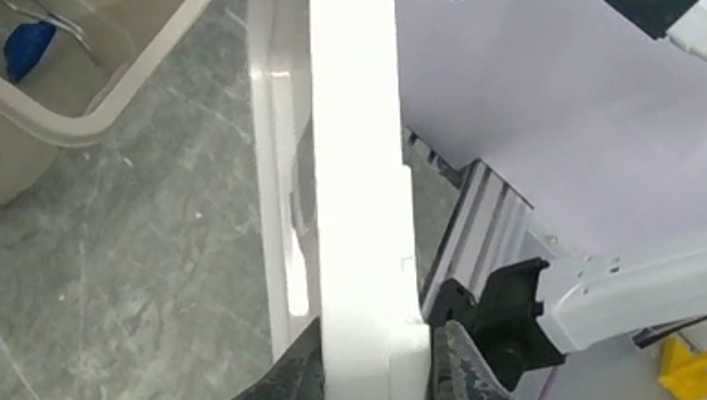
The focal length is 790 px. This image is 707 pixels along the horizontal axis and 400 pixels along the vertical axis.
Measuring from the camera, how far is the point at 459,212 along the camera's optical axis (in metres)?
0.852

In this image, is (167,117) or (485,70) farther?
(485,70)

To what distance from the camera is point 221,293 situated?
62.3 centimetres

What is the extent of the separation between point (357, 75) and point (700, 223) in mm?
847

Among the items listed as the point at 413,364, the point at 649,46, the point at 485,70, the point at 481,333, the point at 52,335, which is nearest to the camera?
the point at 413,364

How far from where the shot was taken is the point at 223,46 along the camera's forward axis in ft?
2.474

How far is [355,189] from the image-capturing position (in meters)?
0.118

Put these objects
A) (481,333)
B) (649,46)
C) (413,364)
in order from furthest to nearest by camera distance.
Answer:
(649,46)
(481,333)
(413,364)

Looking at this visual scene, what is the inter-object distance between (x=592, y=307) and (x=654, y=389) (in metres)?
0.421

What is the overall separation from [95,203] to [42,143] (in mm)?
141

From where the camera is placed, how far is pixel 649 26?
16.04 inches

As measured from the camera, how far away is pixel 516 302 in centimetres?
61.9

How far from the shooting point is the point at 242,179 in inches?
27.16

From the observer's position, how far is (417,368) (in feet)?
0.375

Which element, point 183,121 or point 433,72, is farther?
point 433,72

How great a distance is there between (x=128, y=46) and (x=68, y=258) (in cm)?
16.3

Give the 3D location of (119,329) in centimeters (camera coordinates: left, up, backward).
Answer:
(16.1, -9.0, -55.9)

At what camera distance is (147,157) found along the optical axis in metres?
0.641

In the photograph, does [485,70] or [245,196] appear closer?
[245,196]

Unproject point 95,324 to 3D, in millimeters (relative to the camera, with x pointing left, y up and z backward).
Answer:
(174, -85, -551)

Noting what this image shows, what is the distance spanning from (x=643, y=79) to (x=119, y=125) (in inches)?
19.72

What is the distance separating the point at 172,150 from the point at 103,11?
0.385ft

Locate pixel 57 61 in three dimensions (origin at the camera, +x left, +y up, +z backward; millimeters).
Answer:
(219, 103, -612)
